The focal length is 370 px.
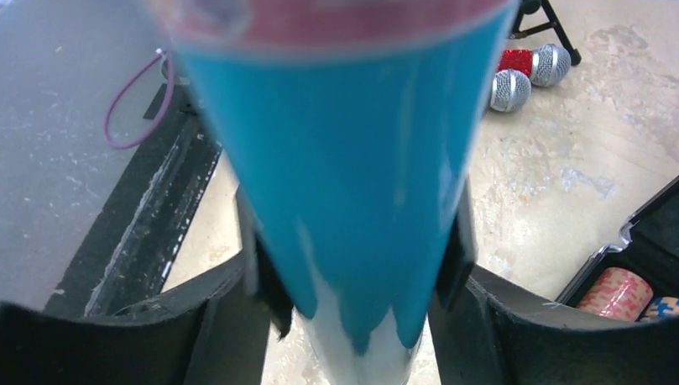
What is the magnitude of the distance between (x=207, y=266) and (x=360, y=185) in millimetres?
368

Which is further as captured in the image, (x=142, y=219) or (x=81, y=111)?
(x=81, y=111)

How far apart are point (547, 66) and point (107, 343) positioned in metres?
0.517

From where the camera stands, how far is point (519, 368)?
0.066 m

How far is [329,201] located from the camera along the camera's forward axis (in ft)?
0.237

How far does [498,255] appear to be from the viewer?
0.370 metres

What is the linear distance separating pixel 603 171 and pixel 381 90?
0.455m

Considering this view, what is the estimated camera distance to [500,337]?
7.3 centimetres

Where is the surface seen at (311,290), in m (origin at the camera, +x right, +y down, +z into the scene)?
(-0.007, 0.026, 0.096)

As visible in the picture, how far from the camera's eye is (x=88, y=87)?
545mm

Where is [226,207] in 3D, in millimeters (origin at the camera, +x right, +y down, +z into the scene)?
(-133, 17, 431)

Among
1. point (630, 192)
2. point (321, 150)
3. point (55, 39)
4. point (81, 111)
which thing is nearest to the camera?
point (321, 150)

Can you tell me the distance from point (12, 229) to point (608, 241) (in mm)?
669

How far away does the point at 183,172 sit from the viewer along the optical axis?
45.6 centimetres

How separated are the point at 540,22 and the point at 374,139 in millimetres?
606

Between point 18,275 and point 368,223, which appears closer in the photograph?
point 368,223

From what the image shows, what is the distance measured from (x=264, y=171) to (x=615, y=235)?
0.427 metres

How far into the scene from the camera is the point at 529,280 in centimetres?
35.4

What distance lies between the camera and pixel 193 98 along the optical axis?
0.511m

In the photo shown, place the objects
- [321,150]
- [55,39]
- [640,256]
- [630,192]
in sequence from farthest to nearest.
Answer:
[55,39] → [630,192] → [640,256] → [321,150]

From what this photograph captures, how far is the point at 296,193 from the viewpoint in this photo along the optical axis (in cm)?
7.2

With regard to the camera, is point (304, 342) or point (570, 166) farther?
point (570, 166)

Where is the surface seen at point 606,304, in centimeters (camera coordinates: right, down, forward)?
(22.5, 9.5, 29.6)
